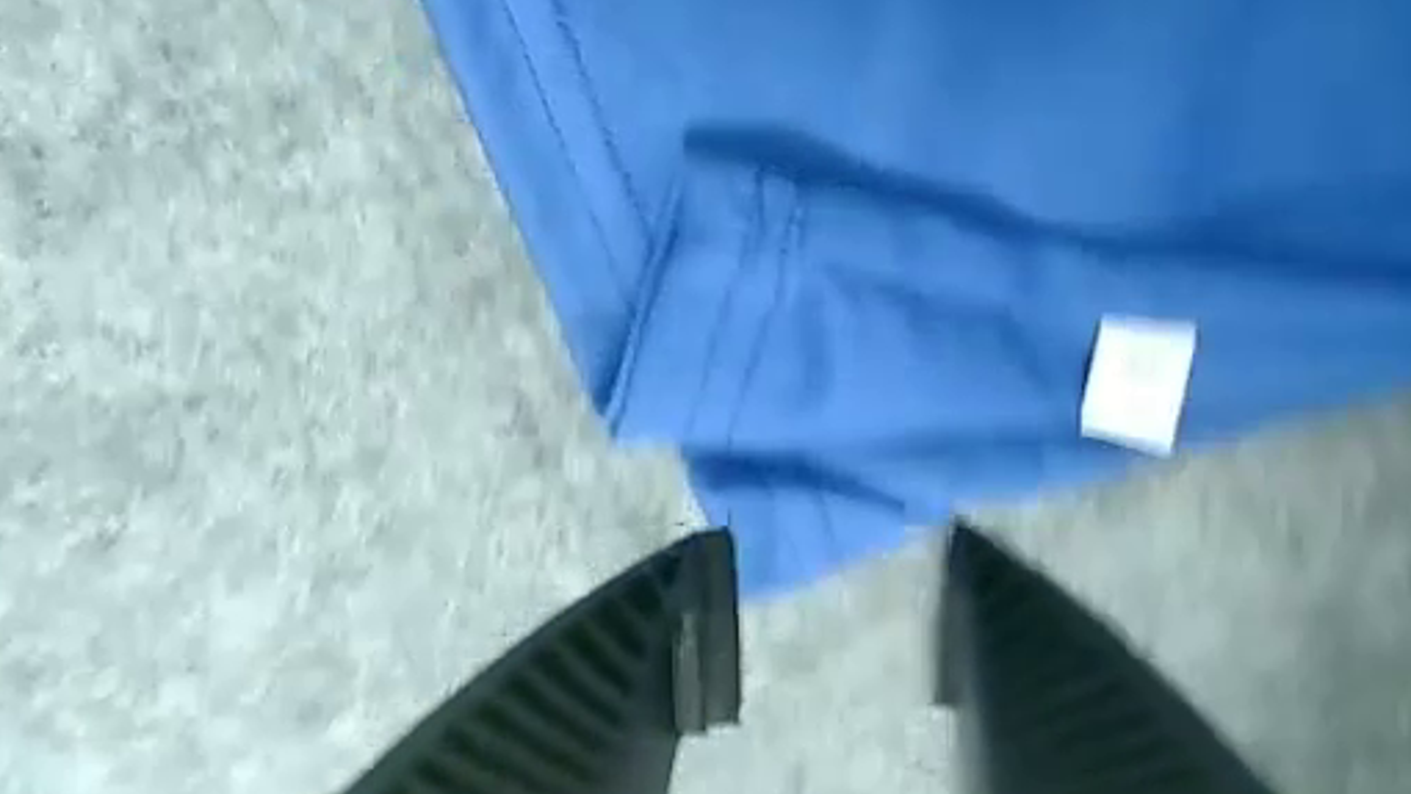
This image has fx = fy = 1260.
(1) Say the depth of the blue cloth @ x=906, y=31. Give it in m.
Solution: 0.172 metres.
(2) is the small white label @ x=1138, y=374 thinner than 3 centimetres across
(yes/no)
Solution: Yes.
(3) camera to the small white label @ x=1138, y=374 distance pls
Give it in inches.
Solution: 7.7 inches.
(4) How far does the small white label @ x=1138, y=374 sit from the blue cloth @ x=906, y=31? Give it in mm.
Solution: 65 millimetres.
